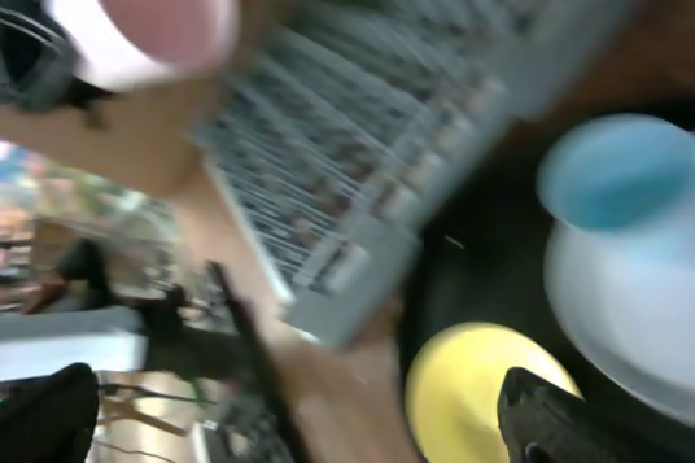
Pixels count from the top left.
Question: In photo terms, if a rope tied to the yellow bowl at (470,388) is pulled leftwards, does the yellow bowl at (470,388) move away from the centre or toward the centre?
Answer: Toward the centre.

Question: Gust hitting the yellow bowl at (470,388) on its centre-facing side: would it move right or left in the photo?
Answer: Right.

